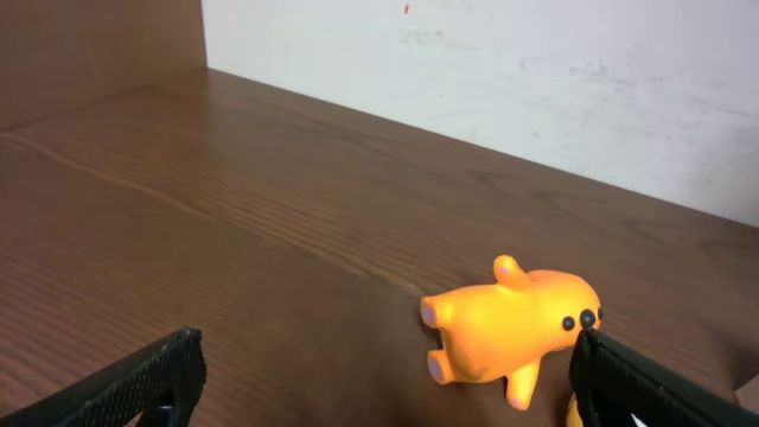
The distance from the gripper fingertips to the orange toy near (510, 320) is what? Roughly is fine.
It measures 0.17 meters.
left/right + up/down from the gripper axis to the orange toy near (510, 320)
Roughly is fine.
You'd move 0.08 meters to the right and 0.10 meters down.
